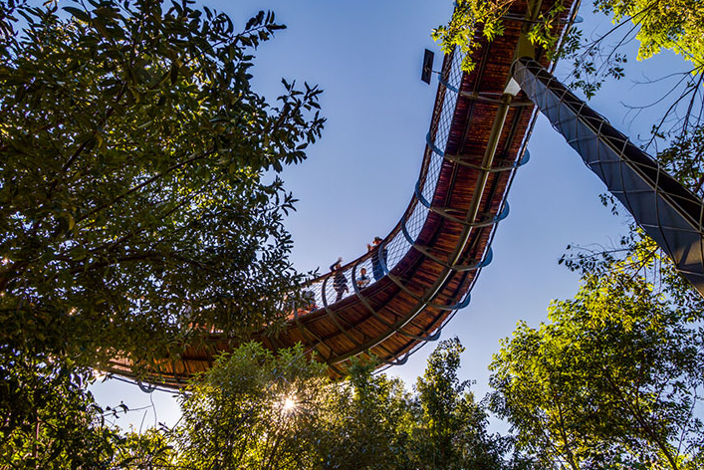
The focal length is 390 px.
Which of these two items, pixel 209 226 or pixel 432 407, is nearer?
pixel 209 226

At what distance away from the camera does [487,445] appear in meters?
7.97

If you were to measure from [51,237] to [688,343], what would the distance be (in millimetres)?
9123

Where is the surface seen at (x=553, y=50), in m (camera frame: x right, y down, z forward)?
(3.02, -2.75, 5.83)

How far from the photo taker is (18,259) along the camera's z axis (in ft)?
8.54

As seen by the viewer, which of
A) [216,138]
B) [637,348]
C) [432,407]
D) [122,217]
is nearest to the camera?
[216,138]

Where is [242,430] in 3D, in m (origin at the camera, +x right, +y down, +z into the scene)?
(-1.65, 2.98, 5.94)

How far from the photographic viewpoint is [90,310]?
3259mm

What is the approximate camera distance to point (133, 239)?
339cm

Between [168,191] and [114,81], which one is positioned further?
[168,191]

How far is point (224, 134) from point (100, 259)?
1441 mm

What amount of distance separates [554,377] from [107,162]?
8187 millimetres

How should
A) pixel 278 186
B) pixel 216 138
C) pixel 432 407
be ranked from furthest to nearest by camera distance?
pixel 432 407
pixel 278 186
pixel 216 138

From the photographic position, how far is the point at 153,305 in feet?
12.5

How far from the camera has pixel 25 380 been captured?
2.75 meters

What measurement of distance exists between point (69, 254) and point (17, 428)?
1.36 m

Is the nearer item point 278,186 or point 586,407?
point 278,186

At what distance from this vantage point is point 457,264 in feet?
29.5

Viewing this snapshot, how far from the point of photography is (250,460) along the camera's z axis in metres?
6.09

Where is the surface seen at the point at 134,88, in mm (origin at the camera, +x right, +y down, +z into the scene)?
(-1237, -836, 2345)

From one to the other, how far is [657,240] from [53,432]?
5261mm

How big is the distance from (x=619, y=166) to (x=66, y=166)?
4958 millimetres

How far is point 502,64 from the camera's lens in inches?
268
